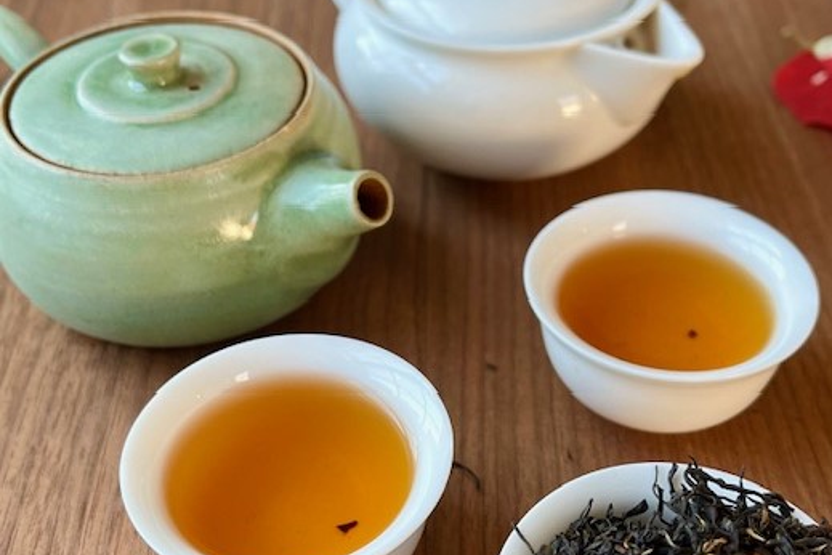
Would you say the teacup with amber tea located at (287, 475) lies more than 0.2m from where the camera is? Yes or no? Yes
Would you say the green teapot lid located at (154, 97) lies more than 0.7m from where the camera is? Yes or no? No
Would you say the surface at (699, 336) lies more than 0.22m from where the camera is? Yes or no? Yes
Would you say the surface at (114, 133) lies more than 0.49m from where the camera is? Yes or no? No
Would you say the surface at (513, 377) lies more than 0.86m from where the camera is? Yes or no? No
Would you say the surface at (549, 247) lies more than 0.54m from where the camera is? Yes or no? No
